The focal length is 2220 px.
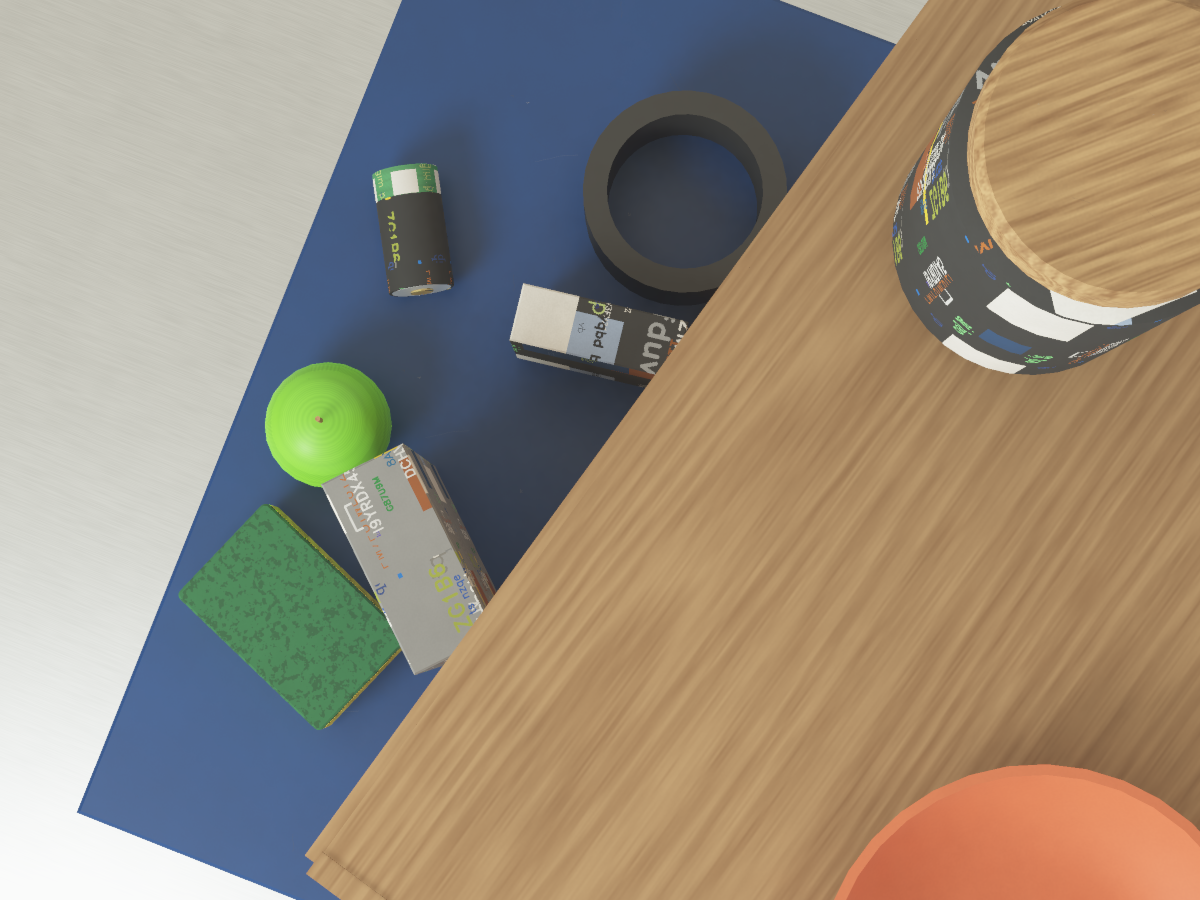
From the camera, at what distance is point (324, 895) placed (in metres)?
1.105

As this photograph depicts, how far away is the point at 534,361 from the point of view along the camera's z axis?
1119 mm

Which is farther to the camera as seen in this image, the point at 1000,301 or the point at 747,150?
the point at 747,150

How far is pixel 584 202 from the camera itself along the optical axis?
107.9cm

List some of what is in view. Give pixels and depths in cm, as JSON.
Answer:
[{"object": "sponge", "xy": [293, 616], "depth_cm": 108.3}, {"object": "battery", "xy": [413, 230], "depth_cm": 109.4}]

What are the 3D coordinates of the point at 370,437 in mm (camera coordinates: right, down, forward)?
(-111, -6, 1073)

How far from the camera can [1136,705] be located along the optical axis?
2.140 feet

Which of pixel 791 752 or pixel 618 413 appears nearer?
pixel 791 752

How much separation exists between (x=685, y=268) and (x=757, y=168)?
62 mm

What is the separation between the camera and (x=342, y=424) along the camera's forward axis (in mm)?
1065

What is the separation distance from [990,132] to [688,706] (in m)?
0.211

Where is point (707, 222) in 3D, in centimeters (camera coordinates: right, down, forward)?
(5.5, -11.6, 112.6)

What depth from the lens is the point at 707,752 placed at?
2.142 ft

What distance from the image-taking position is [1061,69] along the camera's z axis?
0.521m

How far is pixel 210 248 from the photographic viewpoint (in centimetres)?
182.7

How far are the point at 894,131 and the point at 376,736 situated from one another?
0.543 m

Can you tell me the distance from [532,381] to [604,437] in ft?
0.152

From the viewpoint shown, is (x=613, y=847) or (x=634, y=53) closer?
(x=613, y=847)
